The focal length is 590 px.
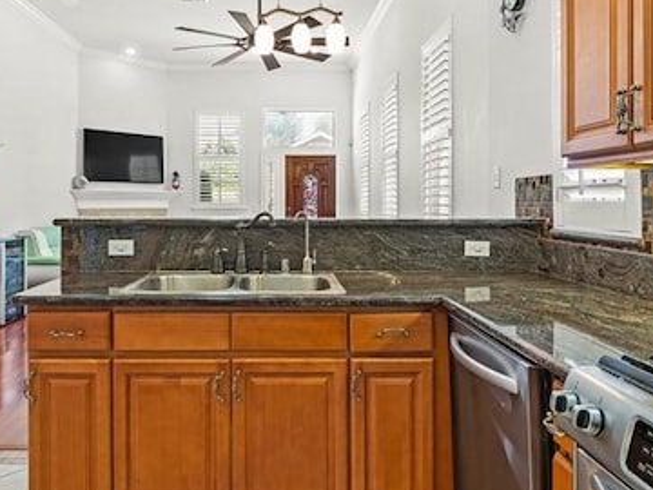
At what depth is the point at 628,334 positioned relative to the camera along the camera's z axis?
1.51 meters

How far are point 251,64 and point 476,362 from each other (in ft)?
26.0

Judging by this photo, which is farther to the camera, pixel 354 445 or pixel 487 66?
pixel 487 66

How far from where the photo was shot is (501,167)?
3.16 metres

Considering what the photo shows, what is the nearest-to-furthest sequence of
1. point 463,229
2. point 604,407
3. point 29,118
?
point 604,407, point 463,229, point 29,118

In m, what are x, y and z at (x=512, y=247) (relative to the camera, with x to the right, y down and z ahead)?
(0.82, 0.01, 2.75)

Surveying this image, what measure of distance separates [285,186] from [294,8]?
123 inches

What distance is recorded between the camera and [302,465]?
2.10 metres

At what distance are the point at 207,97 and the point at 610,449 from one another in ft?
28.2

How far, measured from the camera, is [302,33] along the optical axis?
13.2ft

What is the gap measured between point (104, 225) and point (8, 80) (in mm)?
4429

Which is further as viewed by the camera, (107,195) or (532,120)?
(107,195)

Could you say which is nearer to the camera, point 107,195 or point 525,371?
point 525,371

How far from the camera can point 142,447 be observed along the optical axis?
6.67 ft

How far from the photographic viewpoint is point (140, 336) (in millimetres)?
2002

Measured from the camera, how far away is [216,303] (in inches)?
79.2

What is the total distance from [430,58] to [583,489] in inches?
147

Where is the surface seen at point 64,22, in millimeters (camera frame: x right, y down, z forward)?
(-3214, -2723, 6868)

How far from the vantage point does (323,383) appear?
208 centimetres

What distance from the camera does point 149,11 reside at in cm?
644

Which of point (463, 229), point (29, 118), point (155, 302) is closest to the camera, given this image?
point (155, 302)

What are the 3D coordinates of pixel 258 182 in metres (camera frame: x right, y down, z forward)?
(-1.07, -0.98, 9.09)

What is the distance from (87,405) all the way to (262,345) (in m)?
0.63
